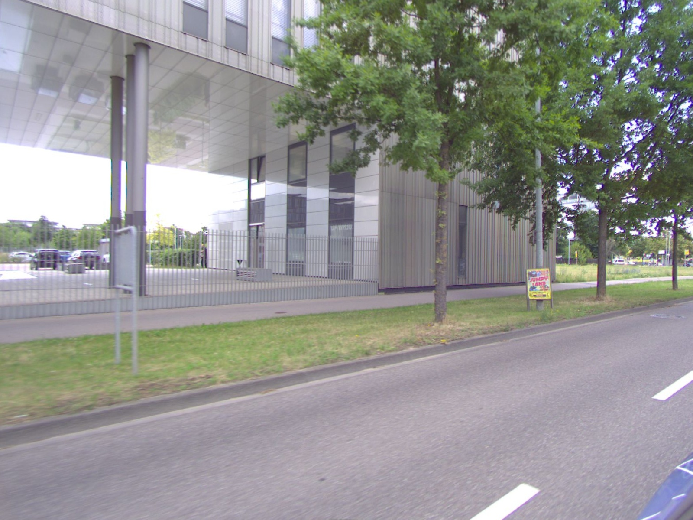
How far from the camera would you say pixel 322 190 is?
2057 cm

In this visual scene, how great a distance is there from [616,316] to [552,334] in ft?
15.4

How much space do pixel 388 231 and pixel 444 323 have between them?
9.13 m

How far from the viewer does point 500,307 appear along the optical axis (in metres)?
13.8

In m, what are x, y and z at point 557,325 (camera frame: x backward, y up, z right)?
(-9.86, -1.44, 4.83)

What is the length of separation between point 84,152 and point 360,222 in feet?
59.0

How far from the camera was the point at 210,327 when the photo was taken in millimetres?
9262

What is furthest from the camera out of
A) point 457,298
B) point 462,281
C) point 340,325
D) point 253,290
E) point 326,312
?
point 462,281

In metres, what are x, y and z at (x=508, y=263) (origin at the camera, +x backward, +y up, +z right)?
(-24.35, -0.19, 9.18)

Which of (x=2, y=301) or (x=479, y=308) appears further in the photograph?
(x=479, y=308)

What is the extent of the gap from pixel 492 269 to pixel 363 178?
9427 mm

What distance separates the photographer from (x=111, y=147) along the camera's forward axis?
14213 mm

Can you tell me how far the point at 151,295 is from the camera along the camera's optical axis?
39.6ft

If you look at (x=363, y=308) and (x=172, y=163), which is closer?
(x=363, y=308)

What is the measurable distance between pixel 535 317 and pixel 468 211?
12001mm

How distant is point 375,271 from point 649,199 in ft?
40.8

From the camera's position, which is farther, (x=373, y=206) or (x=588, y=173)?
(x=373, y=206)

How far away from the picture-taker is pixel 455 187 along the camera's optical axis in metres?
21.0

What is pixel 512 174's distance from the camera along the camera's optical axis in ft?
54.9

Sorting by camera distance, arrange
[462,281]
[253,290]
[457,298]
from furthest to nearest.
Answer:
1. [462,281]
2. [457,298]
3. [253,290]

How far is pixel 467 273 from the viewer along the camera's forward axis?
2169 centimetres

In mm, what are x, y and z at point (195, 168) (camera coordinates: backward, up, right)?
(-29670, 6079, -10430)

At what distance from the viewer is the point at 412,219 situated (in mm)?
18933
